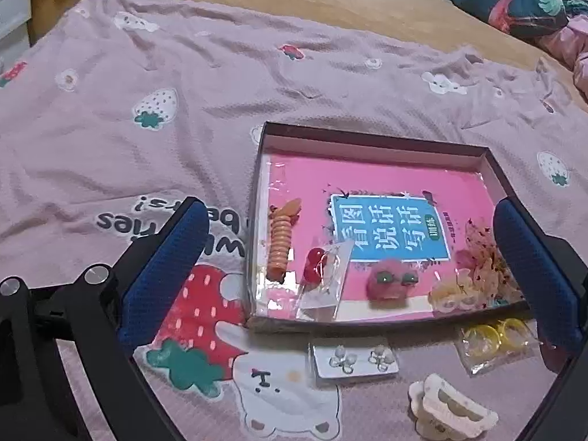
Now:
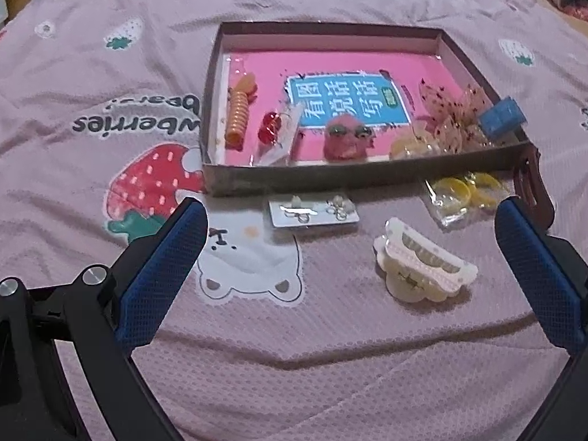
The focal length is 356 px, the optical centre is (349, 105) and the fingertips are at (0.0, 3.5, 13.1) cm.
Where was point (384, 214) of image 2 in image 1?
[421, 361]
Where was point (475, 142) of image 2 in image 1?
[509, 286]
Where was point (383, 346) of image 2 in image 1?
out of view
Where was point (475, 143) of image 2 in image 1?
[510, 288]
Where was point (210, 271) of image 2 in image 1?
[255, 412]
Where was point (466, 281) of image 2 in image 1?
[487, 427]
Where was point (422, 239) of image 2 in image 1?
[455, 393]
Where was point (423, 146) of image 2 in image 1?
[463, 296]
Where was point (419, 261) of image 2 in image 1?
[450, 412]
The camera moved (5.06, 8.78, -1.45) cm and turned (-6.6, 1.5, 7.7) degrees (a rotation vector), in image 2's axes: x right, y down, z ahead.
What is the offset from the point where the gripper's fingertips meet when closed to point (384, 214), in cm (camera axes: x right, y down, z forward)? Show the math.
Same point in image 1: (421, 361)
Lens distortion: too large to triangulate
Depth ~ 27.4 cm
Right of the camera ~ 2.9 cm
Down from the camera ~ 8.7 cm
From the fingertips = (right, down, depth) - fingertips = (2.9, 8.7, 27.4) - (0.0, 3.5, 13.1) = (2.9, 5.2, 14.3) cm
Between the fingers? no
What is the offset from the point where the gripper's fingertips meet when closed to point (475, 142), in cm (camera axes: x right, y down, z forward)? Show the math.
Same point in image 1: (509, 286)
Lens distortion: too large to triangulate
Depth ~ 33.7 cm
Right of the camera ~ 12.5 cm
Down from the camera ~ 3.7 cm
From the fingertips = (right, down, depth) - fingertips = (12.5, 3.7, 33.7) - (0.0, 3.5, 13.1) = (12.5, 0.2, 20.6) cm
Between the fingers? no
